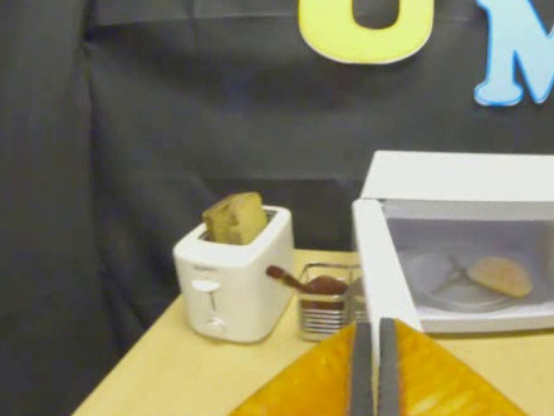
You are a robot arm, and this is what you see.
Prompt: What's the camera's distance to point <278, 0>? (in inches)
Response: Roughly 31.1 in

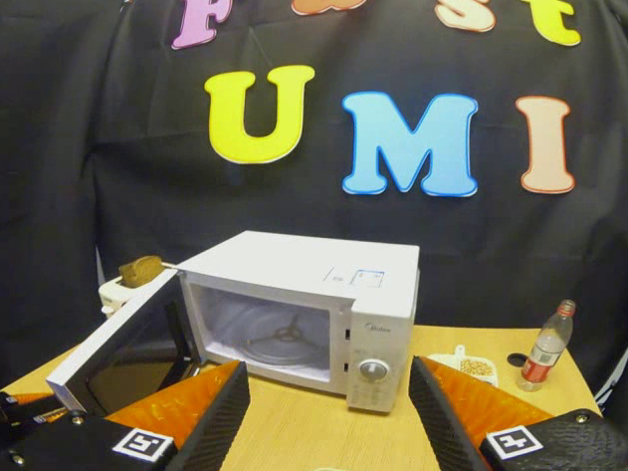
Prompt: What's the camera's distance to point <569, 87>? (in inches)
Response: Roughly 21.7 in

